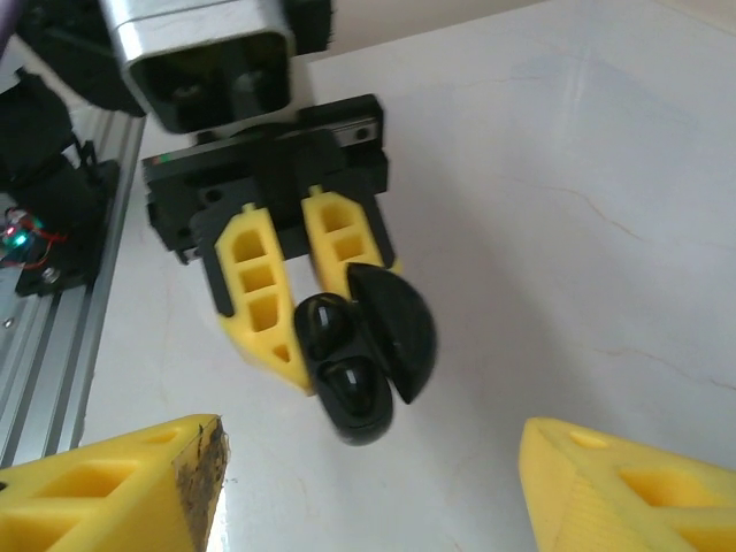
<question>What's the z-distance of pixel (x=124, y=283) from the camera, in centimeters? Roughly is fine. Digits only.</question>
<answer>39</answer>
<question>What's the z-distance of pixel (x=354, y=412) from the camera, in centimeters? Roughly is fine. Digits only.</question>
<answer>12</answer>
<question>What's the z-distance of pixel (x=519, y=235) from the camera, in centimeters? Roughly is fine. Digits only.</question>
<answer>36</answer>
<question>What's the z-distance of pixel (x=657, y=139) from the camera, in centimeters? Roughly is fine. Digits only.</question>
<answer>41</answer>
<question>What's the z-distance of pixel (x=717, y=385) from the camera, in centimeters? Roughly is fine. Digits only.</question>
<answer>26</answer>
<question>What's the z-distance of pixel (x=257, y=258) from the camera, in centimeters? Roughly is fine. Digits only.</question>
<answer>15</answer>
